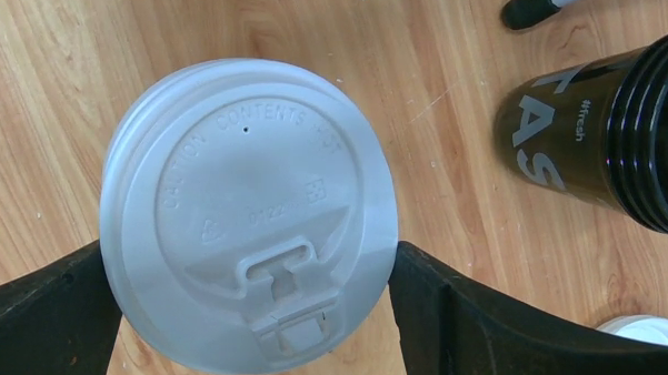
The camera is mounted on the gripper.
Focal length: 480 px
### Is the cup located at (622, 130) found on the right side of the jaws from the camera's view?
yes

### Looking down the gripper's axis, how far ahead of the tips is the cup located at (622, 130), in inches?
Still 2.2 in.

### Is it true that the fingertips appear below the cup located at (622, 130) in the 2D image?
Yes.

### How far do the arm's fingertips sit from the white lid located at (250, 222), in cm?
Distance is 2.7 cm.

